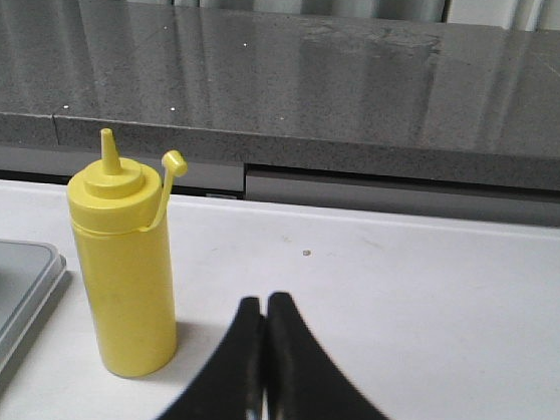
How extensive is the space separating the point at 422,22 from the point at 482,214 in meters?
0.593

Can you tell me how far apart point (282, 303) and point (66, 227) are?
50.1 cm

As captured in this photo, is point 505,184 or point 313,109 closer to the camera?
point 505,184

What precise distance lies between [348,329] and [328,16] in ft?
2.641

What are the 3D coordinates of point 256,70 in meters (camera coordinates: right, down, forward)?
(-0.035, -0.209, 0.734)

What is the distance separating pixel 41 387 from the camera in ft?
1.241

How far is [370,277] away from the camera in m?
0.506

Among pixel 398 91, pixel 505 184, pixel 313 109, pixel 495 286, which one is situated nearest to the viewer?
pixel 495 286

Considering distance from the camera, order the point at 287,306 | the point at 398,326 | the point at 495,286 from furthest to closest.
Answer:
1. the point at 495,286
2. the point at 398,326
3. the point at 287,306

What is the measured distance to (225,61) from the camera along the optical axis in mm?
763

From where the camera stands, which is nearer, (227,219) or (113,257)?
(113,257)

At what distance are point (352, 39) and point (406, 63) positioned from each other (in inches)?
5.88

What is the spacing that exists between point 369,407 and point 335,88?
65.2 cm

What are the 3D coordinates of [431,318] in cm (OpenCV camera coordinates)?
(13.8, 9.9, 46.3)

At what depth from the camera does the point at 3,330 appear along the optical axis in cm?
37.7

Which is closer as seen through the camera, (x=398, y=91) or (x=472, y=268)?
(x=472, y=268)

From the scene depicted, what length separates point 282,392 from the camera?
3.06 inches

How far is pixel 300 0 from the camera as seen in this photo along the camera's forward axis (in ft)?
3.499

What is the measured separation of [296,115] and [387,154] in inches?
4.85

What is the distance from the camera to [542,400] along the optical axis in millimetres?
396

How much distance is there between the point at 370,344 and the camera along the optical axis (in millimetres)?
434

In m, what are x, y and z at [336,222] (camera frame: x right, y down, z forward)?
(0.067, 0.014, 0.583)

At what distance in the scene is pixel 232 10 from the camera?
3.476ft
